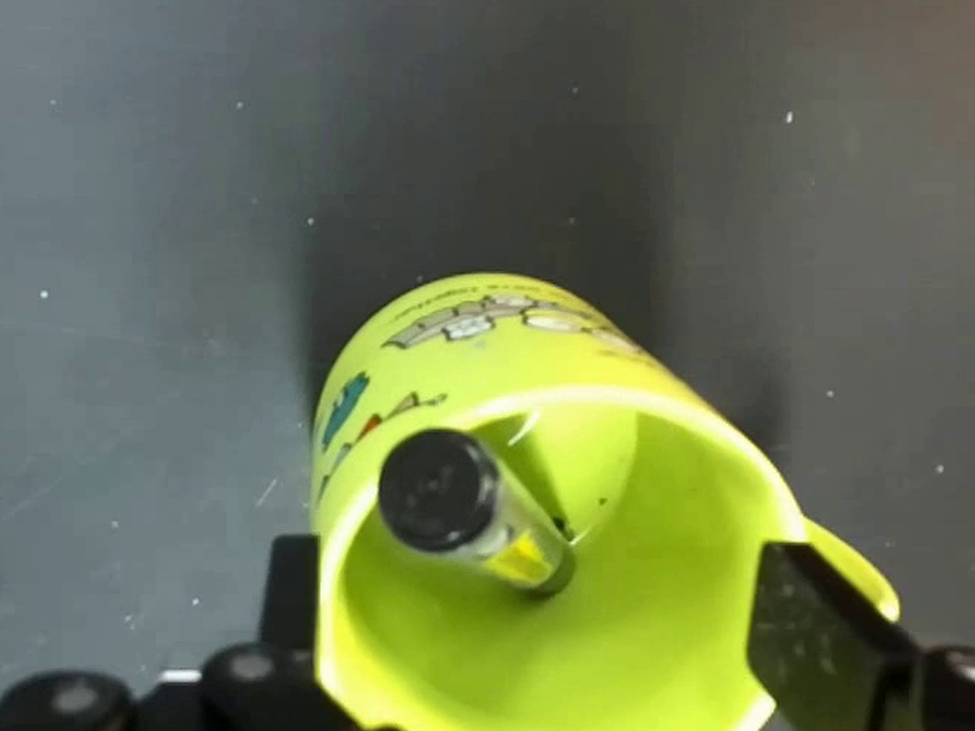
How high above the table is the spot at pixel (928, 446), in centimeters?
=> 0.0 cm
